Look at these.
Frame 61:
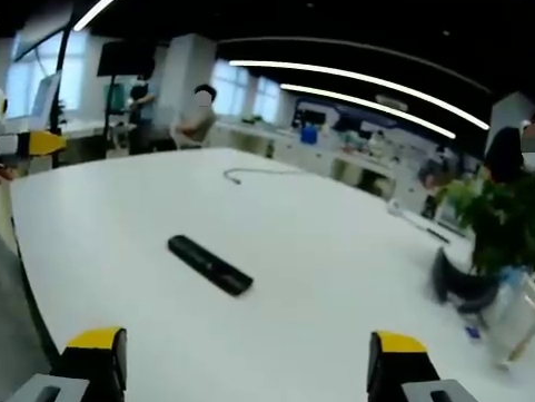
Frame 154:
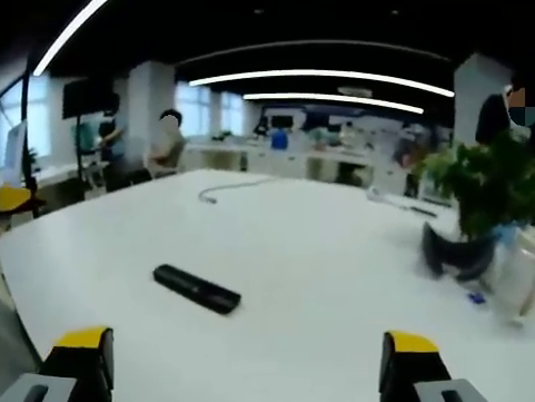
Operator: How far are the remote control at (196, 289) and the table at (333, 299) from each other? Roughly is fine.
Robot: 0.2 m.
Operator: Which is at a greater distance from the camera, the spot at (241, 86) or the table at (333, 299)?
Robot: The spot at (241, 86).
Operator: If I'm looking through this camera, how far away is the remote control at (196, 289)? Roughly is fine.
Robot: 0.3 m.
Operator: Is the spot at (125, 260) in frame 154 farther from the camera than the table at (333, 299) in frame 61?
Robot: Yes.
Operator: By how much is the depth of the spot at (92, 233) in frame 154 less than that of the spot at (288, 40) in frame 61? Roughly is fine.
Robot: 3.1 m.
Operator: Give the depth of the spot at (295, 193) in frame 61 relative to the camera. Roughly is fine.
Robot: 0.8 m.
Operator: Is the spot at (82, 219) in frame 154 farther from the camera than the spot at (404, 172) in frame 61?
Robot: No.
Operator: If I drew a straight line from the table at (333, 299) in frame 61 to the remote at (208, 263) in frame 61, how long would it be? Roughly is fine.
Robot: 0.2 m.
